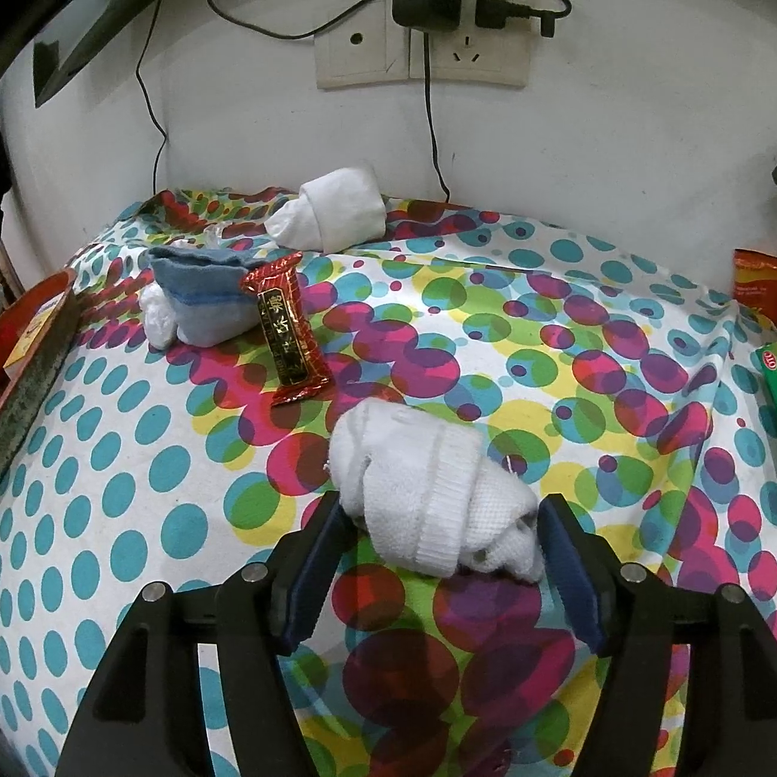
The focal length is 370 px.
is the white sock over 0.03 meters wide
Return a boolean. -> true
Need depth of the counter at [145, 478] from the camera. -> 0.125 meters from the camera.
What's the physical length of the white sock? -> Best guess, 0.066 meters.
